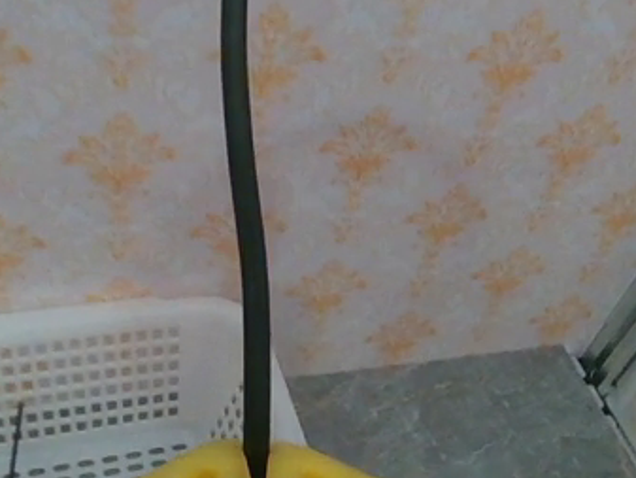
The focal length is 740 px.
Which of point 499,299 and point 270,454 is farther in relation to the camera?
point 499,299

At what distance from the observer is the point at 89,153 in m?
0.378

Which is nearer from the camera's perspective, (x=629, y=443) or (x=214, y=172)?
(x=214, y=172)

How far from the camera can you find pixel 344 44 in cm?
37.4

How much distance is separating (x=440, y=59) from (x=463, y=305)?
0.234 m

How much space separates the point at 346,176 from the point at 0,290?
21.8cm

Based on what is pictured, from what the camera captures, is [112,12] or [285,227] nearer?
[112,12]

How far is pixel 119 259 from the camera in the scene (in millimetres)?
440

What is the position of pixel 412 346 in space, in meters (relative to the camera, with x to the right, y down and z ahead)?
(0.074, 0.085, 0.596)

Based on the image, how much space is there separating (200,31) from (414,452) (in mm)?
350

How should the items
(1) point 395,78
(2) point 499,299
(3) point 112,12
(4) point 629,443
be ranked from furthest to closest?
(4) point 629,443, (2) point 499,299, (1) point 395,78, (3) point 112,12

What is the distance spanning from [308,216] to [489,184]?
0.121 meters

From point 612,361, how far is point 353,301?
263 millimetres

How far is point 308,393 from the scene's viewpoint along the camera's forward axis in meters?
0.568

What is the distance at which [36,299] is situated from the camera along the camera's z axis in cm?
44.5

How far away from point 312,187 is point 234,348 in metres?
0.115

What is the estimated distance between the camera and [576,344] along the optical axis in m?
0.663

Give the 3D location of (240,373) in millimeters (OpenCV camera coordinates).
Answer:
(-50, 85, 470)

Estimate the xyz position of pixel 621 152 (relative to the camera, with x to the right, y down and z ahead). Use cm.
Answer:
(19.8, -5.7, 49.3)

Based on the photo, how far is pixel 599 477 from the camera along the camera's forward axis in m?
0.567

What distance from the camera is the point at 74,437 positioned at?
49.1 centimetres

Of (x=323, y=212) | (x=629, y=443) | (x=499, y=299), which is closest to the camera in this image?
(x=323, y=212)

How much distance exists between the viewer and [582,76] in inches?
17.11
